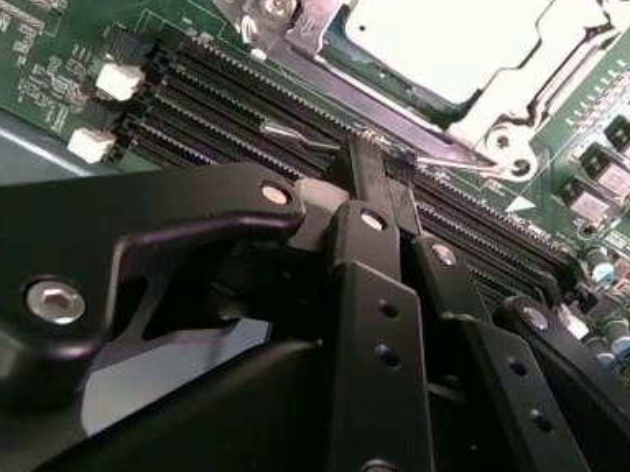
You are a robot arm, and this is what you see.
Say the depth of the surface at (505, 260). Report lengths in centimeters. 20.1
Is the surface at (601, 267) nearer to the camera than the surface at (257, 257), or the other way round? surface at (257, 257)
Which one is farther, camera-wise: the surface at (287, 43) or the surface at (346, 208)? surface at (287, 43)
